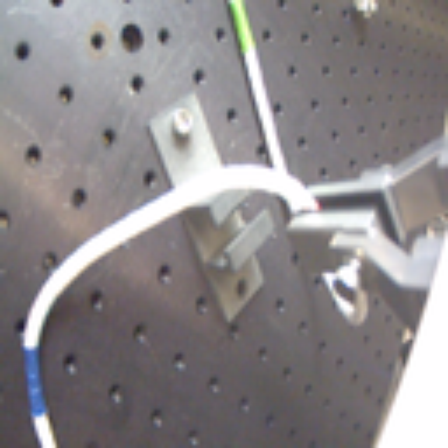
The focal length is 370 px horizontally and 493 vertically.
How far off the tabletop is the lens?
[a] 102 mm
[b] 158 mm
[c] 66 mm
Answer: [b]
